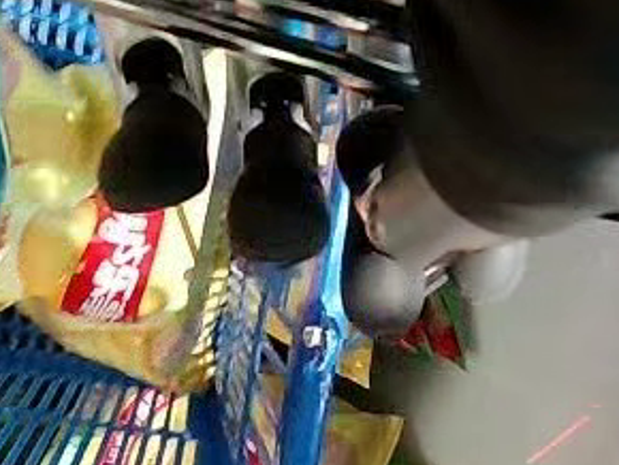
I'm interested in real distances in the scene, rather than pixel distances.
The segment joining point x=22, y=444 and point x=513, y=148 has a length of 31.7 cm.
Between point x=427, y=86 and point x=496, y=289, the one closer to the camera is point x=427, y=86.
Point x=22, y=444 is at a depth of 31.8 cm.
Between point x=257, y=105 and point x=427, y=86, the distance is 8.4 cm.
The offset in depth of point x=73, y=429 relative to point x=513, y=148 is 26.2 cm.
